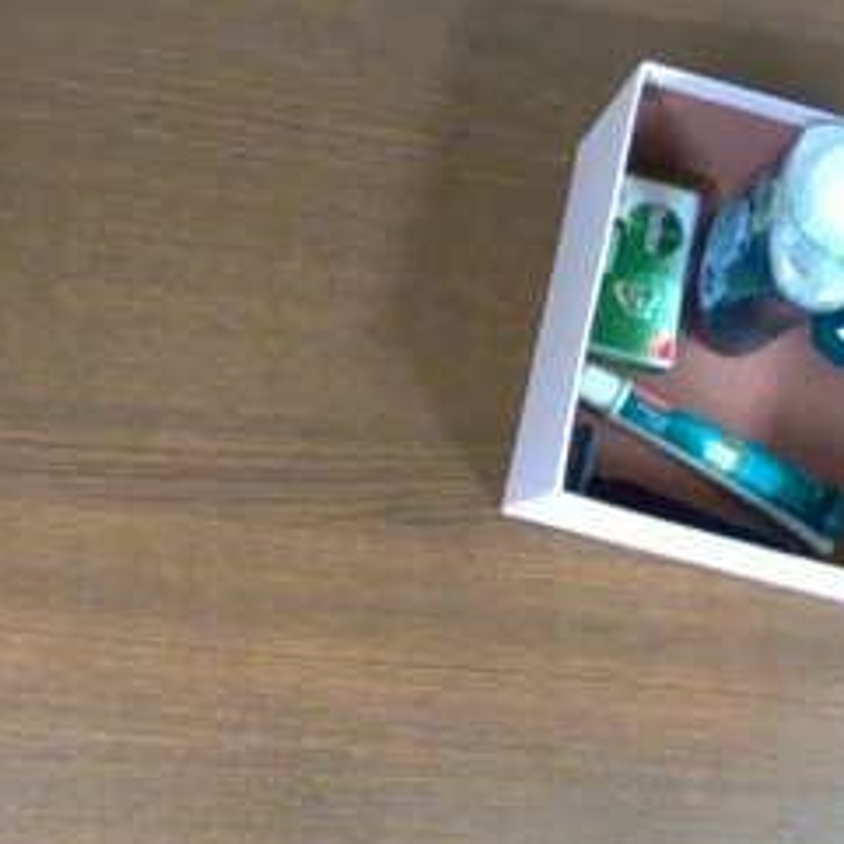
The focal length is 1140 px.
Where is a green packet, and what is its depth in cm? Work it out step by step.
Location: (653, 225)
Opposite edges: (628, 365), (665, 183)
Size in the image = √((665 − 628)² + (365 − 183)²) = 186 px
Real size ≈ 9.1 cm
Distance = focal length × real size / size in the image = 1140 × 9.1 / 186 = 55.8 cm
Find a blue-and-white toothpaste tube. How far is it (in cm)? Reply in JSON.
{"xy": [810, 506], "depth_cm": 53.5}
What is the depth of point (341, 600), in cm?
50.7
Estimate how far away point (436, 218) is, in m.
0.555
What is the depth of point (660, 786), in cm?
50.6
